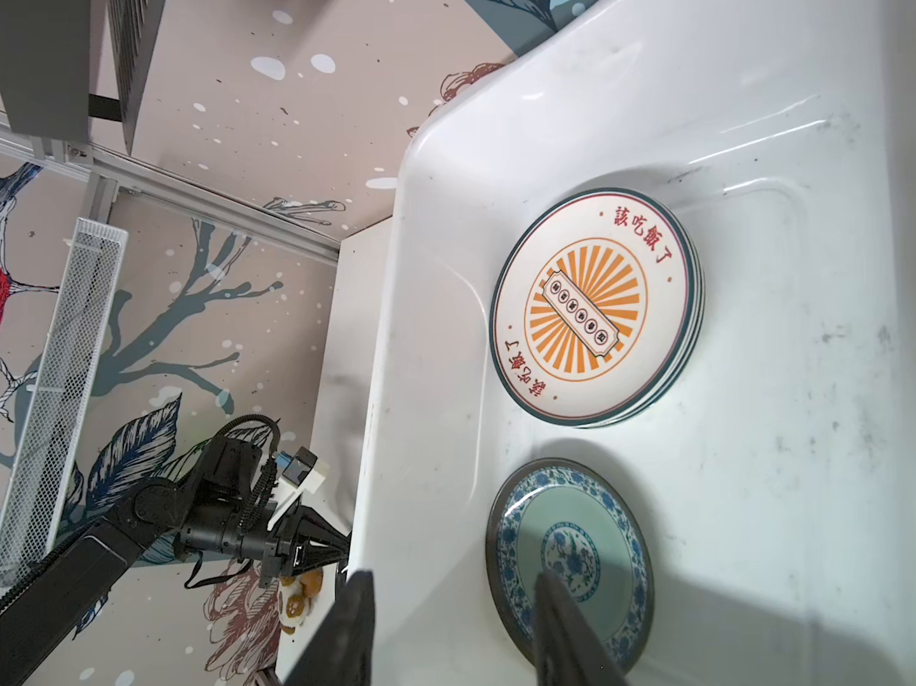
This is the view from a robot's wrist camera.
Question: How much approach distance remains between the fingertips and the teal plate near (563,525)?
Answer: 18.9 cm

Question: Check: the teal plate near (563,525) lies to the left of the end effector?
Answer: no

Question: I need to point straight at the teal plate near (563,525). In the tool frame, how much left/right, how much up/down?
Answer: 9.3 cm to the right and 19.4 cm down

